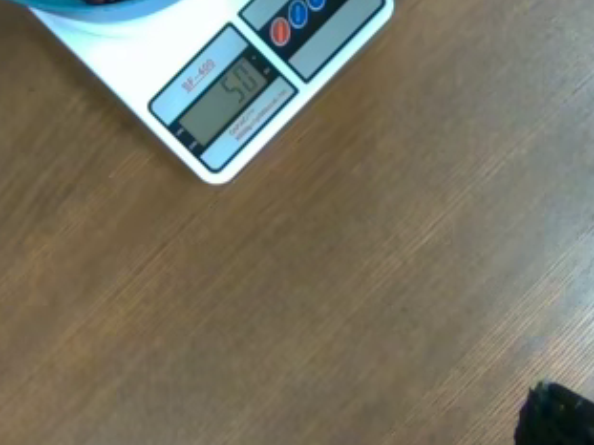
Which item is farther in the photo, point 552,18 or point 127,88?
point 552,18

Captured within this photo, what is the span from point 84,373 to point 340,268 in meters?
0.160

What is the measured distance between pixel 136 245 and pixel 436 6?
22.8 centimetres

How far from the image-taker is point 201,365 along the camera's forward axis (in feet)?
1.173

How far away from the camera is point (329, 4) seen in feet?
1.153

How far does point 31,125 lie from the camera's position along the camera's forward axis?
35.5 centimetres

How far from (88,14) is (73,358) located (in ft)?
0.644

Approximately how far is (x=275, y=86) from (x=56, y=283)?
17.1cm

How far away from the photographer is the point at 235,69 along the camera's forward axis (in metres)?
0.345

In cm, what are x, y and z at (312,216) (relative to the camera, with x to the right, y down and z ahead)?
(0.8, -0.4, 36.5)

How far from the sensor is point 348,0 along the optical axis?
35.3 cm

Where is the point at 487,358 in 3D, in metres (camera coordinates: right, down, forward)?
(0.108, 0.077, 0.369)

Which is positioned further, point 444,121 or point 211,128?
point 444,121

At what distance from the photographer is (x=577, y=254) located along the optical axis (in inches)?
14.77

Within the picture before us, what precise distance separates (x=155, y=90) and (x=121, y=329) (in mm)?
139

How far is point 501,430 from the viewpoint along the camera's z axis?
0.369 m

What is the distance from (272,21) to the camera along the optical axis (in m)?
0.347

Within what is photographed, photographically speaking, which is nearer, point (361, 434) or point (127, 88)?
point (127, 88)

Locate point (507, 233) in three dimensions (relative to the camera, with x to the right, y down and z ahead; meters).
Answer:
(0.121, 0.006, 0.373)

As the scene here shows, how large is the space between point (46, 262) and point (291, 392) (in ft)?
0.527

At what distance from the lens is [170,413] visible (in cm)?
35.6
